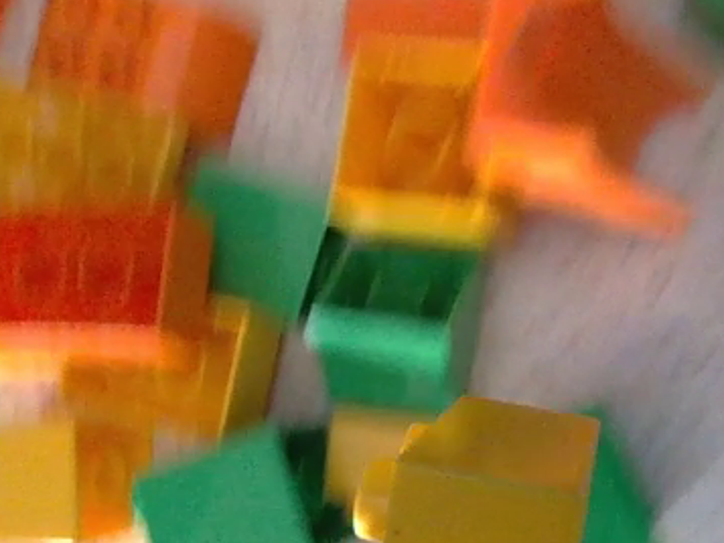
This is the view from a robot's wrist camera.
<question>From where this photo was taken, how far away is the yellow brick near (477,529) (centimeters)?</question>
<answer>Around 7.4 cm.</answer>
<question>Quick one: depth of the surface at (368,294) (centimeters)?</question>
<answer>About 18.3 cm from the camera.</answer>
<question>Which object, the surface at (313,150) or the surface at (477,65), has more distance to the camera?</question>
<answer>The surface at (313,150) is further.</answer>
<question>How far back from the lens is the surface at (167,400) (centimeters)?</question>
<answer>19.2 cm from the camera.</answer>
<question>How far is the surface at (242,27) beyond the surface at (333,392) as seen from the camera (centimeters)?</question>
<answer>3.4 cm behind.</answer>
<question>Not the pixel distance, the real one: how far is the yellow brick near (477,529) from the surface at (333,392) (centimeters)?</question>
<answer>Looks like 11.1 cm.</answer>
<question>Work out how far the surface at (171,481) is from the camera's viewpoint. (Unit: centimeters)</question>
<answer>The surface at (171,481) sits about 17.9 cm away.</answer>
